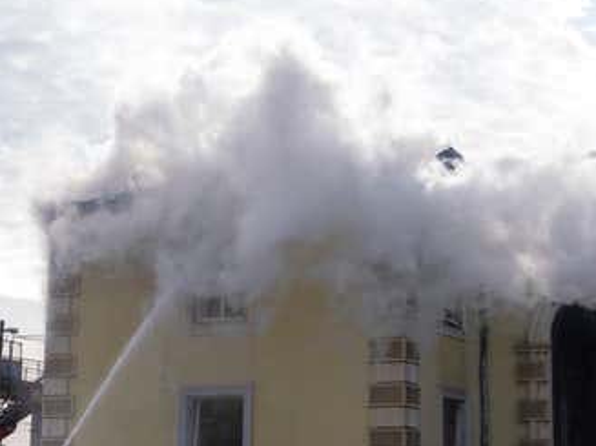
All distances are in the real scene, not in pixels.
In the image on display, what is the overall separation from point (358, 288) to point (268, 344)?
182 cm

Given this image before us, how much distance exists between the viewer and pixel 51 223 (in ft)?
71.0

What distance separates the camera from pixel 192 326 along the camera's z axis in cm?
2082

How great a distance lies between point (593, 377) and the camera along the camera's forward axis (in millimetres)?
25184

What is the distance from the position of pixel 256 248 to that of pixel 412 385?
318 centimetres

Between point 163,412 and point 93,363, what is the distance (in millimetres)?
1650

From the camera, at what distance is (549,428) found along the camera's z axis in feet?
69.7

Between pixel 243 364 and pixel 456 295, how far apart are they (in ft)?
11.6

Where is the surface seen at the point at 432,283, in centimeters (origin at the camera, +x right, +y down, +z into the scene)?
(206, 92, 1967)

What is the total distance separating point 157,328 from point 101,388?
1.41m

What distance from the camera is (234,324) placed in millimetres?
20561

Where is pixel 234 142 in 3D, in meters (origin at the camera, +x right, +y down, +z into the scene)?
(-0.95, -1.19, 19.22)

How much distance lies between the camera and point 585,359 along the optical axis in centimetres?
2505

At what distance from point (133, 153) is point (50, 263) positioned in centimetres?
297

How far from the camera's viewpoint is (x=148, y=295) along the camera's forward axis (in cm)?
2134

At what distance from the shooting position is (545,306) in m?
21.5

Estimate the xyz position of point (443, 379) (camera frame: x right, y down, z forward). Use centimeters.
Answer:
(234, 252, 2068)

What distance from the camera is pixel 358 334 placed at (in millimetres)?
19656
